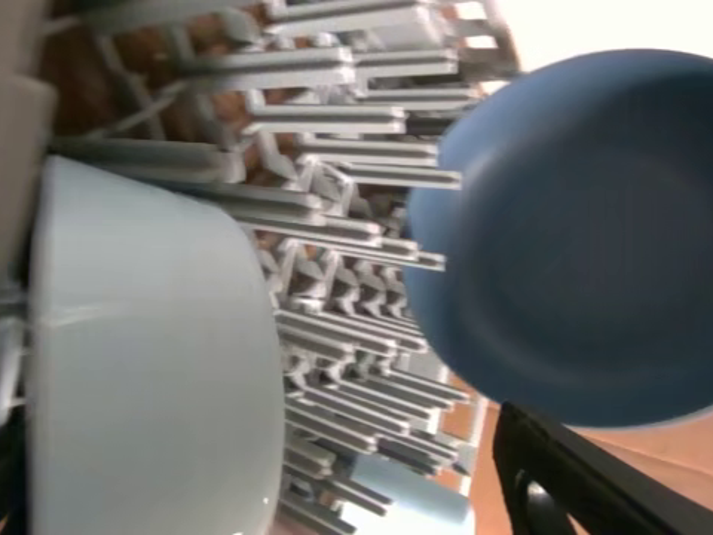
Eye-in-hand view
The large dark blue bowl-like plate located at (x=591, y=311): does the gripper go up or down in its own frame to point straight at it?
down
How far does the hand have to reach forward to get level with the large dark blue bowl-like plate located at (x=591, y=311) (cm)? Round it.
17
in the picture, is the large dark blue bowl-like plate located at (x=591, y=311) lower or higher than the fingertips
higher
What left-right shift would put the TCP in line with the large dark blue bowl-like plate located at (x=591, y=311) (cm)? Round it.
right: 18
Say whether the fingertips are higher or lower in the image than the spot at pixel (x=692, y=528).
higher
